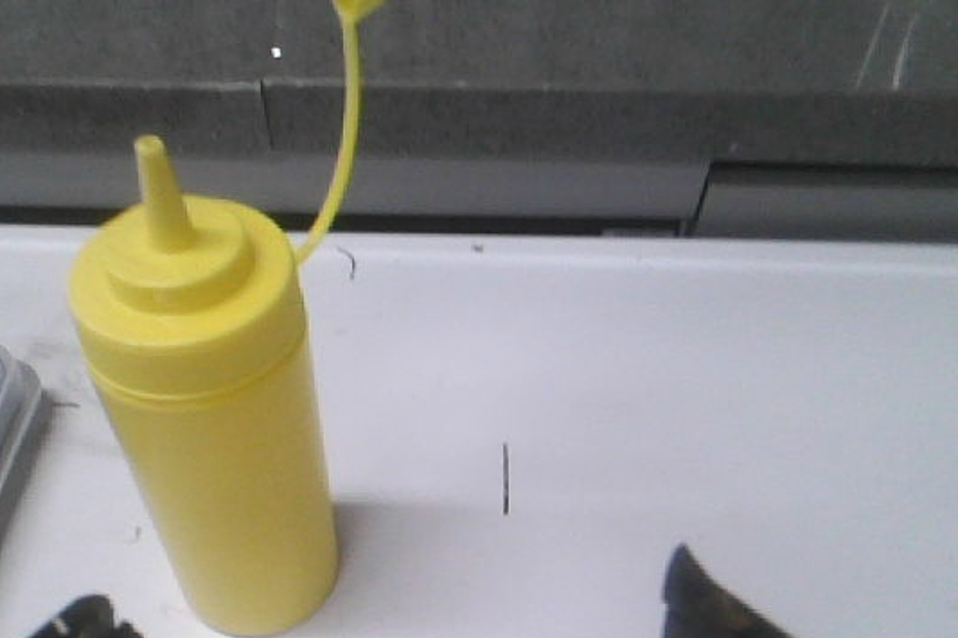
[request] How wide should I open the fingers to get around the bottle @ <186, 297>?
[reply] The estimated width of the bottle @ <186, 297> is 2.3 inches.
